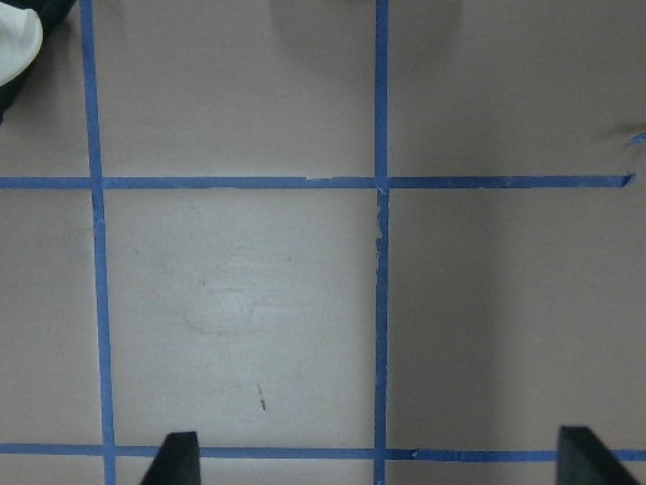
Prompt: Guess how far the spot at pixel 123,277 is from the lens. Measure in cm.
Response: 50.2 cm

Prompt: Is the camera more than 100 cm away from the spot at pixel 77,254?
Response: No

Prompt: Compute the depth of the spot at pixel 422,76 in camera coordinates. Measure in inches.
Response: 18.3 in

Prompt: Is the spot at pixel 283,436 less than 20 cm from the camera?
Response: No

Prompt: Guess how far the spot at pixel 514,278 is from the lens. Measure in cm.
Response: 48.7 cm

